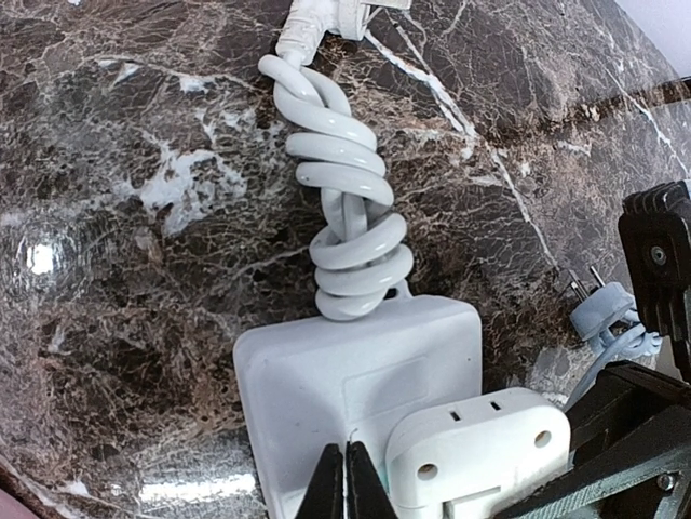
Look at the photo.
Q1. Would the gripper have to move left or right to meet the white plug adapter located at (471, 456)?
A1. Looks like right.

